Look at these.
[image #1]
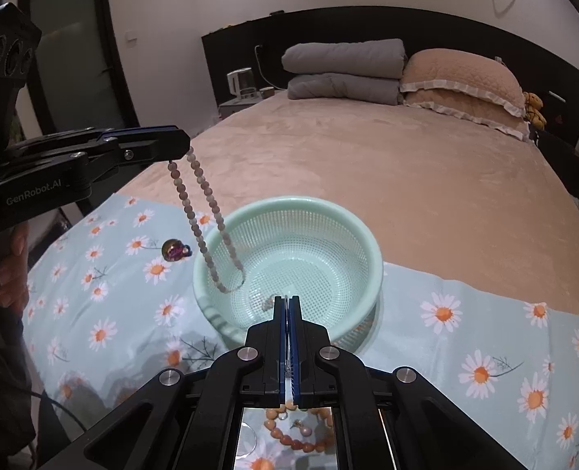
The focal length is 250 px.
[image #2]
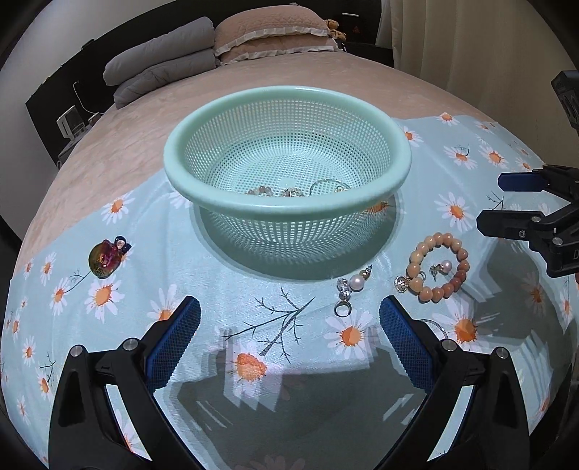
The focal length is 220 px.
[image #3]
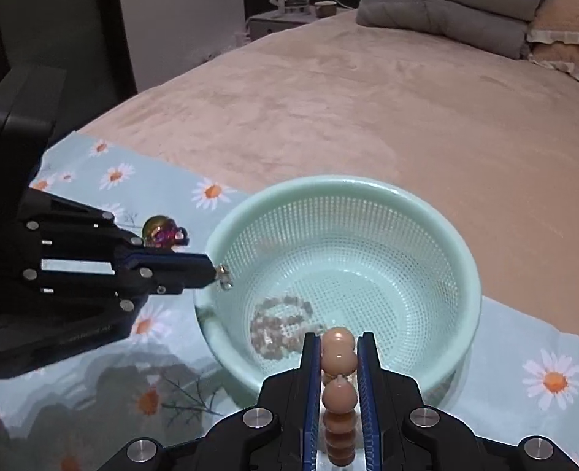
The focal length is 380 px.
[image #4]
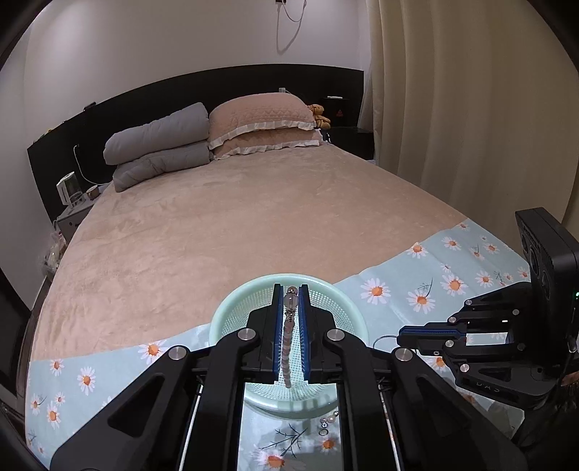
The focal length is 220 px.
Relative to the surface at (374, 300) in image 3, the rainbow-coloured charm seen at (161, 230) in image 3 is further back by 8 centimetres.
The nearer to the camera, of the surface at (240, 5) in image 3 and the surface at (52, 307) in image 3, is the surface at (52, 307) in image 3.
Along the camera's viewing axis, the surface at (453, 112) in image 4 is 86 centimetres out.
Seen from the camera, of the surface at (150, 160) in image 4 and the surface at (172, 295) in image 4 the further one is the surface at (150, 160) in image 4.
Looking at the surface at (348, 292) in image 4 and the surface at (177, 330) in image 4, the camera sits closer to the surface at (177, 330) in image 4.
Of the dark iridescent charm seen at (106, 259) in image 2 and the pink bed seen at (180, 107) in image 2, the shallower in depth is the dark iridescent charm.
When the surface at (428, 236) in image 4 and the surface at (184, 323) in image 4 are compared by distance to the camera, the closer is the surface at (184, 323) in image 4.
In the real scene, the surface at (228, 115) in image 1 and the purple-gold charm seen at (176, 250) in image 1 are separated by 151 centimetres, point to point.
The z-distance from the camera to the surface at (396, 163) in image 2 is 14 centimetres.
